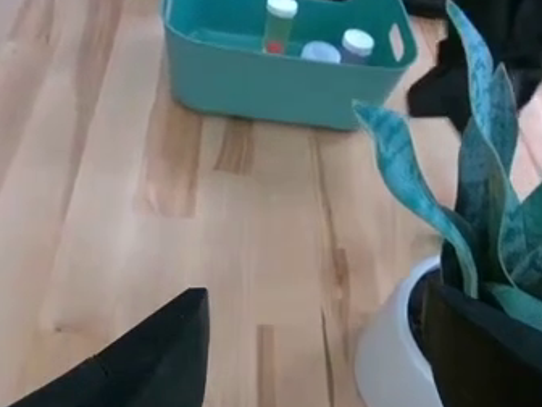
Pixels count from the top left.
In the wrist view, the vertical jog that puts the tool tip in line with the white cap at [283, 7] is 7.0 cm up.
In camera coordinates, the white cap at [283, 7] has a depth of 45.8 cm.
The lateral offset of the white cap at [283, 7] from the gripper fingertips is 0.7 cm to the left.
